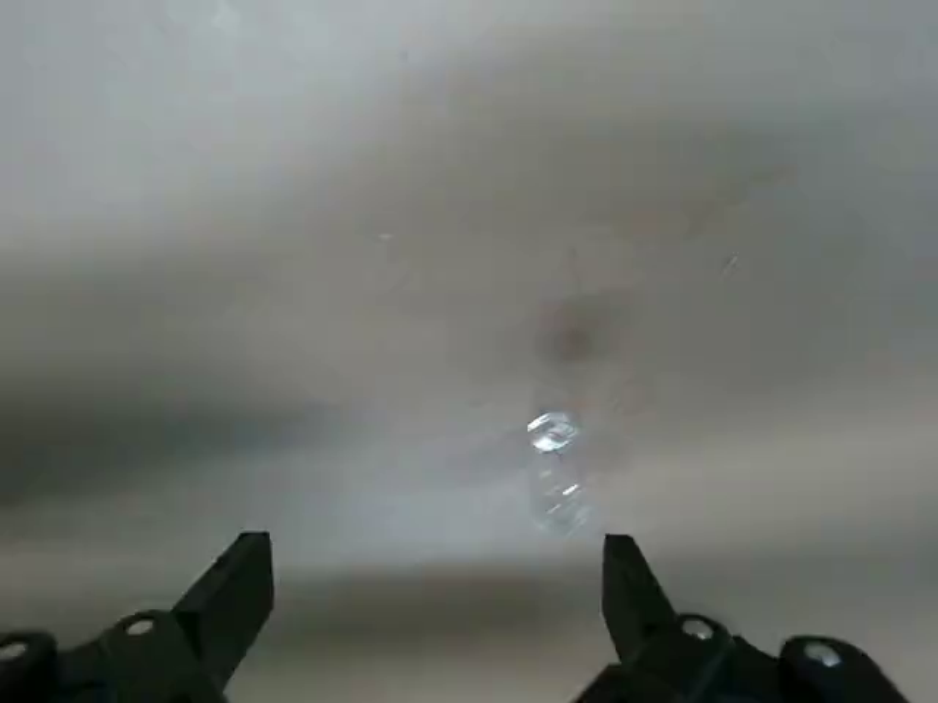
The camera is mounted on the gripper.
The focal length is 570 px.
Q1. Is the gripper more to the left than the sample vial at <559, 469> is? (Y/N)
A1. Y

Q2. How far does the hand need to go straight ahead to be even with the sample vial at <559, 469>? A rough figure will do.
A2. about 20 cm

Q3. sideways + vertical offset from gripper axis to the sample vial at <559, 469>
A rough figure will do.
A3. 6 cm right / 4 cm down

